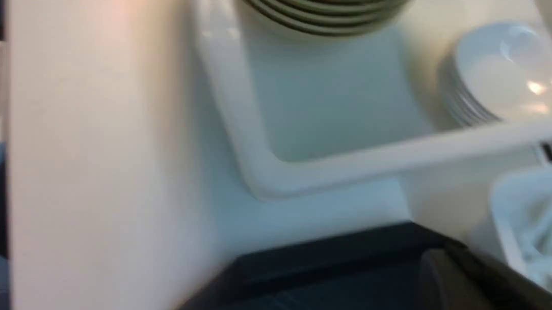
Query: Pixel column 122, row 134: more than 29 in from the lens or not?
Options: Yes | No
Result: No
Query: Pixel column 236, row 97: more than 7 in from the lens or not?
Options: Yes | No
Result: Yes
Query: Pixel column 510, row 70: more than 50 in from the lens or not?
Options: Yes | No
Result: No
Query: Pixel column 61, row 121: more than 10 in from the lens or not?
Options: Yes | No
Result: Yes
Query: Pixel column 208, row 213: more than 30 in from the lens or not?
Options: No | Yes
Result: No
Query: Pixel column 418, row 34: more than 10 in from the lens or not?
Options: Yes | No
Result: Yes
